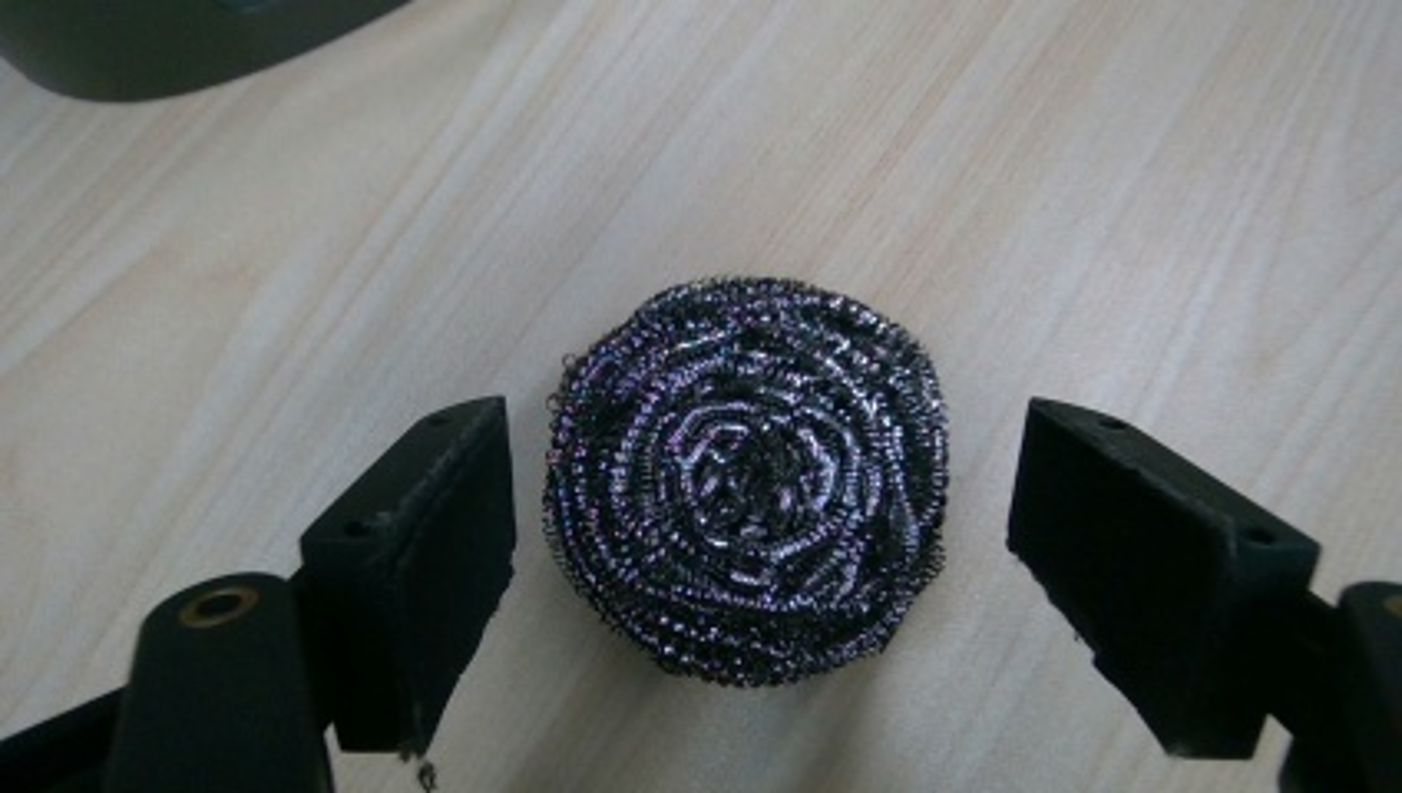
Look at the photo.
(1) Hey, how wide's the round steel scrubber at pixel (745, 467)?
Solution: 0.053 metres
